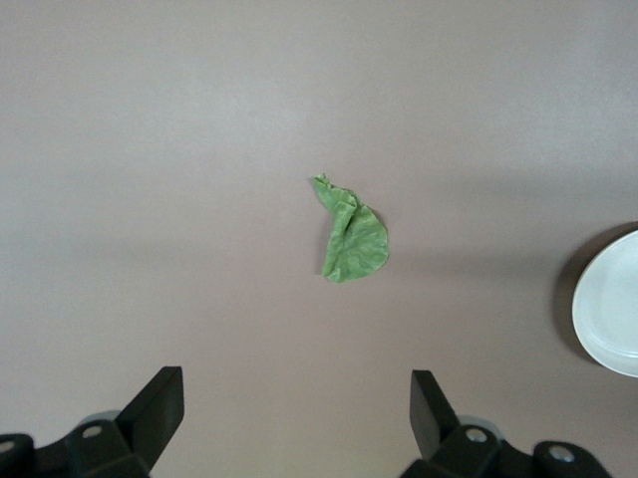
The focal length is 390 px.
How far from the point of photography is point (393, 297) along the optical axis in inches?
20.59

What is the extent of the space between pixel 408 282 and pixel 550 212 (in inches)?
7.65

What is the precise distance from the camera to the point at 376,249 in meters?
0.506

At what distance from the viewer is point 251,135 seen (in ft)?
1.620

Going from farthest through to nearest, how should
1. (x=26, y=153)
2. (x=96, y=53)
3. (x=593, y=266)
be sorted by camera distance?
(x=26, y=153), (x=96, y=53), (x=593, y=266)

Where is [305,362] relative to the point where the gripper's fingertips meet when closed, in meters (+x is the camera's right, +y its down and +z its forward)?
(-0.014, 0.113, 0.399)

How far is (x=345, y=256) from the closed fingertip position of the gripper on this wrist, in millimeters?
354

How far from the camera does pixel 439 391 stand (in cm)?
13.1

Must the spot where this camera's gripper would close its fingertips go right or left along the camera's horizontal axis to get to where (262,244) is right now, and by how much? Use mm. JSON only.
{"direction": "left", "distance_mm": 71}

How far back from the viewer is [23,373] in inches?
24.84

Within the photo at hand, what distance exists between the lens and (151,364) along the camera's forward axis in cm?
59.7

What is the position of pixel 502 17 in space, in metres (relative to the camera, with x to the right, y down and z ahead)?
(0.203, -0.253, 0.429)

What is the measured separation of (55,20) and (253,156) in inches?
11.98

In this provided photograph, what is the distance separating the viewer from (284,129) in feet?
1.599

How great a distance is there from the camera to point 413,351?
538 mm

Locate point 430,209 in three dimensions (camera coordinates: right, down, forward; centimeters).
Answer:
(13.7, -4.3, 48.9)

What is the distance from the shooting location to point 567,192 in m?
0.464

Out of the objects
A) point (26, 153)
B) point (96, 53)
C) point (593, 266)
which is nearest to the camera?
point (593, 266)

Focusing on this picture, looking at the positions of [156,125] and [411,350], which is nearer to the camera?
[156,125]

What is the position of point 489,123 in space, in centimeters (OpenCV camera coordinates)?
(20.0, -14.2, 45.7)

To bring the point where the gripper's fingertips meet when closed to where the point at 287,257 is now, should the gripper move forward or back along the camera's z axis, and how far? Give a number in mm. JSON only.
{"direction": "forward", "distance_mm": 363}

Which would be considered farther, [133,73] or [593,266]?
[133,73]

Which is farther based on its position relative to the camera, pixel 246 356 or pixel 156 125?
pixel 246 356

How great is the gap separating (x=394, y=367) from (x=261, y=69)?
436 mm

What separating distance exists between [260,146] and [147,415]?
417mm

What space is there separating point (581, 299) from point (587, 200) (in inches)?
4.77

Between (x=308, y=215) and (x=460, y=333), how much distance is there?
0.852 ft
